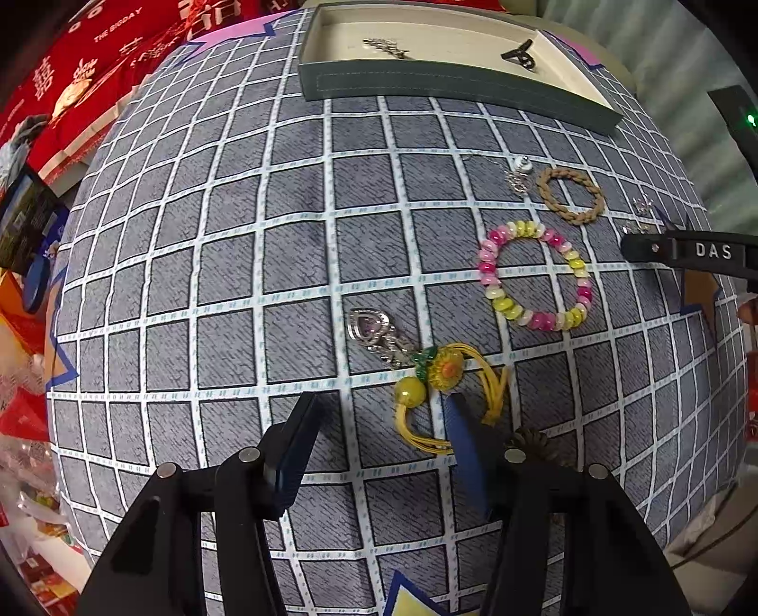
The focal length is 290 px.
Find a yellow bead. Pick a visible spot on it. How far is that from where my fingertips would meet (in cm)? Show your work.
Where the fingertips would meet: pixel (381, 400), depth ≈ 13.1 cm
Yellow bead: pixel (409, 390), depth ≈ 11.8 cm
Ahead = object depth - fingertip depth = 11.8 - 13.1 = -1.3 cm
Right of the fingertips ≈ 1.1 cm
Down from the fingertips ≈ -0.8 cm
Distance = √(ahead² + right² + down²) = √((-1.3)² + 1.1² + (-0.8)²) = 1.9 cm
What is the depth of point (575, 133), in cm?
17.5
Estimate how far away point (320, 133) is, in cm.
15.6
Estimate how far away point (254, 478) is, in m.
0.067
